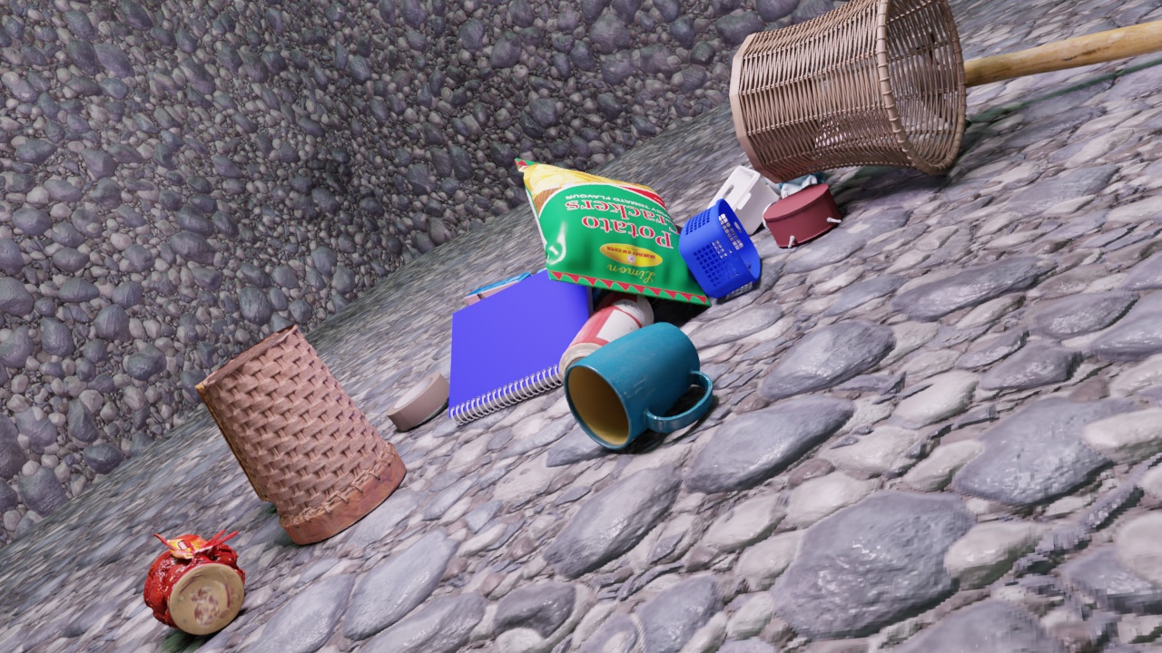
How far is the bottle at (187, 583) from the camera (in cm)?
85.6
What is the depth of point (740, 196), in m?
1.14
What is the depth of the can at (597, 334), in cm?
89.7
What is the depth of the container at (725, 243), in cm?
95.6
